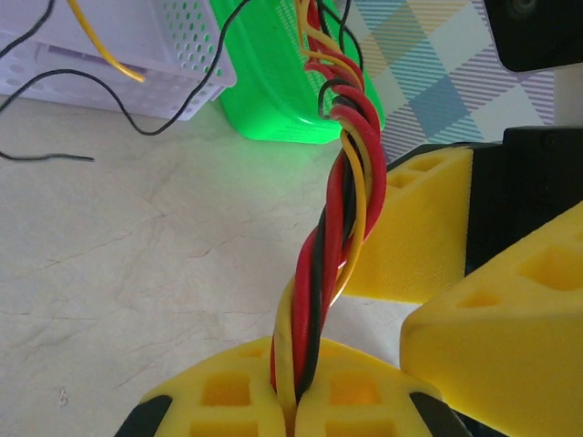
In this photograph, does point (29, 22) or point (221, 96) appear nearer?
point (29, 22)

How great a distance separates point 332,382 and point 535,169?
0.098 metres

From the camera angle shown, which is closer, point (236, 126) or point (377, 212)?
point (377, 212)

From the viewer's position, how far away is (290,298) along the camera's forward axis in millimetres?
70

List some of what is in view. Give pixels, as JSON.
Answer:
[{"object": "loose black wire", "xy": [46, 157]}, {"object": "yellow wire", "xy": [99, 50]}]

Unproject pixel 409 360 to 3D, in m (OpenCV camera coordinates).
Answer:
(0.023, 0.026, 0.066)

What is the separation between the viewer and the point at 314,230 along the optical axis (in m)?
0.073

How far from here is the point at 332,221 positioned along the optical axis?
0.234ft

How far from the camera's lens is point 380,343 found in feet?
1.536

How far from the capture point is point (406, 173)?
11.8cm

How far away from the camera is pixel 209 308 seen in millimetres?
324

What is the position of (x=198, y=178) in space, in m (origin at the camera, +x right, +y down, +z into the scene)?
(-0.093, -0.043, 0.375)

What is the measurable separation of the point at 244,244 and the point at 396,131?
0.508 m

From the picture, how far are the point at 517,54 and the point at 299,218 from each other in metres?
0.351

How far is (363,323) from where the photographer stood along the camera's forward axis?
461mm

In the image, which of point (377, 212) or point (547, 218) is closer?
point (377, 212)

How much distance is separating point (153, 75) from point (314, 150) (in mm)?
301

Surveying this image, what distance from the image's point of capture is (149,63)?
0.282 m
